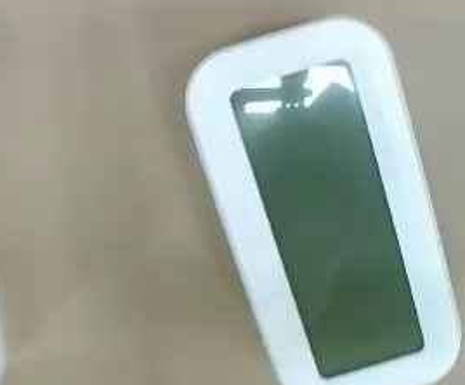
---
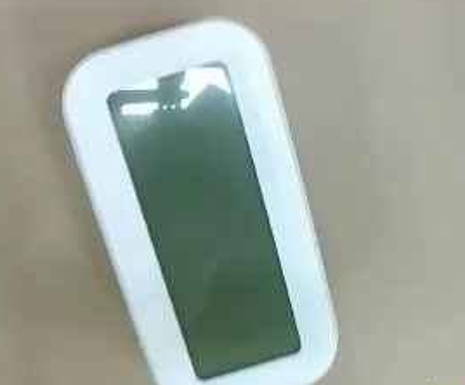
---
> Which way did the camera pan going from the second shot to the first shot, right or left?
Left.
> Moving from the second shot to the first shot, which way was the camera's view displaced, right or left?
Left.
